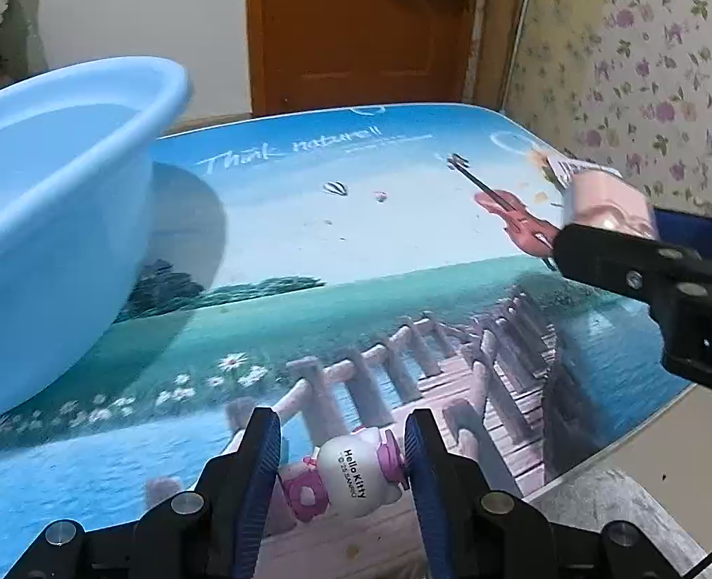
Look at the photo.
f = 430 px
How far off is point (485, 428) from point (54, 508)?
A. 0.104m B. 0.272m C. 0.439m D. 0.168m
D
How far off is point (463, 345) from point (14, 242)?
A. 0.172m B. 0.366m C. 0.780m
A
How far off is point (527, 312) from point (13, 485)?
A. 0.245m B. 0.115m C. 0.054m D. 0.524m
A
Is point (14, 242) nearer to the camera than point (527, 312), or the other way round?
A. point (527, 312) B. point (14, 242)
B
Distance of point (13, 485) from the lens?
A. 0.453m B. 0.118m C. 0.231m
B
